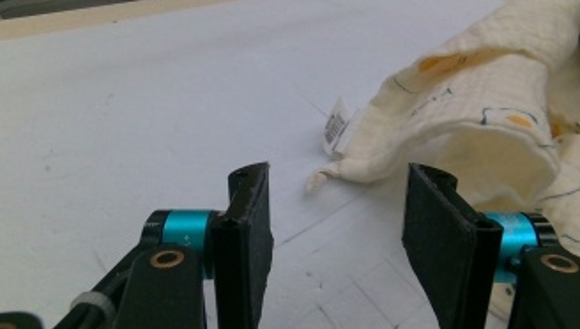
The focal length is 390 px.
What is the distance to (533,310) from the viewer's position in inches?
2.45

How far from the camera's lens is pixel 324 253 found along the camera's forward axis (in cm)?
16.9

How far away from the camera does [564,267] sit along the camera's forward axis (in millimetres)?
64

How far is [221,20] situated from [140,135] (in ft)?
0.49

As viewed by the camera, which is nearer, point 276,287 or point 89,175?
point 276,287

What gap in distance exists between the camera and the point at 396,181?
20.6 centimetres

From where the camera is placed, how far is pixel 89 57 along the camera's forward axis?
259 millimetres

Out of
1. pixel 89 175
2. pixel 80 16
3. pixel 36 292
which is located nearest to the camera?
pixel 36 292

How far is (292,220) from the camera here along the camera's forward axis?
0.592 feet

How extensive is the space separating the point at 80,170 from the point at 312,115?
13.0 centimetres

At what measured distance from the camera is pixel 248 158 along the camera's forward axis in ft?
0.68

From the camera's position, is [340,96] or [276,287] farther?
[340,96]

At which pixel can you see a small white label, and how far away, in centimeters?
[335, 124], 23.2 centimeters

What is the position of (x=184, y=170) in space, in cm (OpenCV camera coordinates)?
(-5.3, 0.3, 19.5)

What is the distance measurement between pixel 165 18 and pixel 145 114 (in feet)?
0.40

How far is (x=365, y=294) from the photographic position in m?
0.16

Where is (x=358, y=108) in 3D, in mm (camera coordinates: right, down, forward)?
(44, -36, 249)

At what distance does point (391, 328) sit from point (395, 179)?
0.275ft
